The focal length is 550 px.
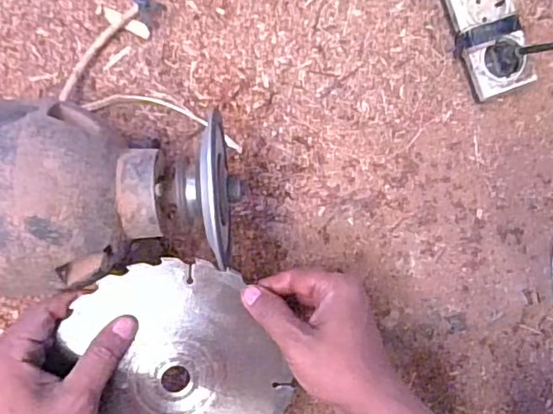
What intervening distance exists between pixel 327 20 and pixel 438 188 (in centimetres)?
20.8

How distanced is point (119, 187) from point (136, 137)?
17.7cm

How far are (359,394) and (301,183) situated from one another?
9.90 inches

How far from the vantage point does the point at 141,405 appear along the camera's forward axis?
427 millimetres

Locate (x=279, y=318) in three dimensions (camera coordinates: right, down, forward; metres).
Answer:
(0.006, 0.080, 0.396)

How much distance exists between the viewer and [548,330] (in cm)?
55.3

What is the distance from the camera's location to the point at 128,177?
0.405 m

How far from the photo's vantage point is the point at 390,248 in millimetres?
555

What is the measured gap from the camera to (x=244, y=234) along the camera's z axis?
56.0 centimetres

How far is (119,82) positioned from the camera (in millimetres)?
564

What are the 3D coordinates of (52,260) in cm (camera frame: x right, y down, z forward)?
(-13.9, 3.5, 38.7)

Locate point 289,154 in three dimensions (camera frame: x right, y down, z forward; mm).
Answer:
(18, -52, 559)

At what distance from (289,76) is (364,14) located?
0.102 metres

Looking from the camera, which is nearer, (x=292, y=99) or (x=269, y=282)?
(x=269, y=282)

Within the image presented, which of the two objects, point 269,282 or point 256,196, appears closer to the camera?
point 269,282

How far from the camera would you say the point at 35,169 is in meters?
0.371

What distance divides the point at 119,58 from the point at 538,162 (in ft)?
1.442

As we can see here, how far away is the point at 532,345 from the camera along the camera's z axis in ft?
1.827

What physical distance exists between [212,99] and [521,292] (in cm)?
37.1

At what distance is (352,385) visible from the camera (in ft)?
1.180

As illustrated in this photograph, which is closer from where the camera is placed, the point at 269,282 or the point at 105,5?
the point at 269,282
